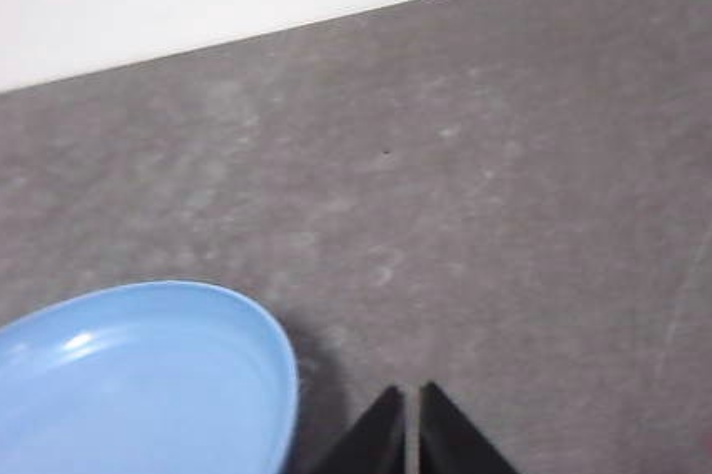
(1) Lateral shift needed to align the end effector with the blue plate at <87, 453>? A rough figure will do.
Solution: Left: 5 inches
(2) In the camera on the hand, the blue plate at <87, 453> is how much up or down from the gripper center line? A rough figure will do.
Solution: Down: 5 inches
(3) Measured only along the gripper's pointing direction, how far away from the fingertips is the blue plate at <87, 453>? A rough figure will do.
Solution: 6 inches
